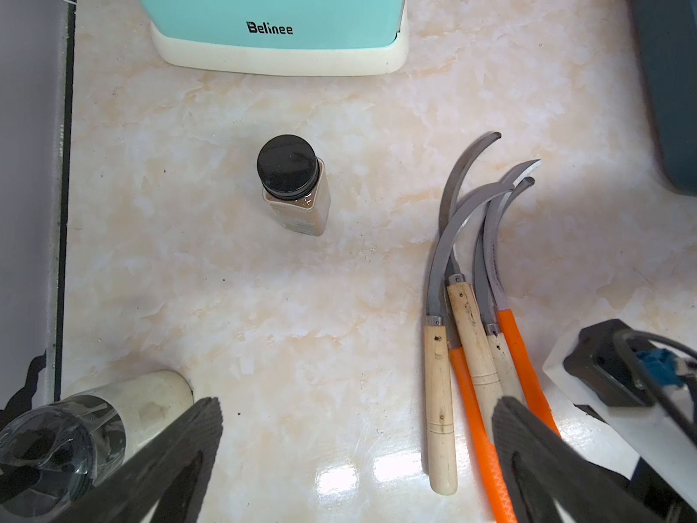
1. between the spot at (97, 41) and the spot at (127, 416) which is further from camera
The spot at (97, 41)
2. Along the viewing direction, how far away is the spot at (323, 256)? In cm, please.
29.5 centimetres
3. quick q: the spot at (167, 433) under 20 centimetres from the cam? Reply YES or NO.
YES
